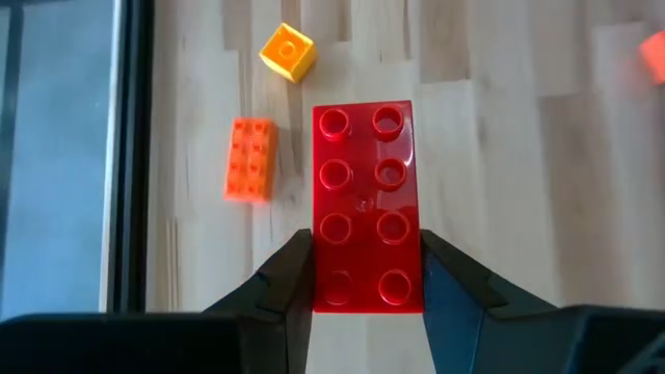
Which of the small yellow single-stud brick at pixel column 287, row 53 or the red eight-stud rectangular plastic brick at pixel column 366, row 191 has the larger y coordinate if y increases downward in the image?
the red eight-stud rectangular plastic brick
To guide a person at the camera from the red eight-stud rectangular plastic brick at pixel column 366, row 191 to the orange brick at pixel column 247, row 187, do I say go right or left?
left
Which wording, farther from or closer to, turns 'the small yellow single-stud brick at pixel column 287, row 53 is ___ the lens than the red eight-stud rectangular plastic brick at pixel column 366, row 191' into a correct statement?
farther from
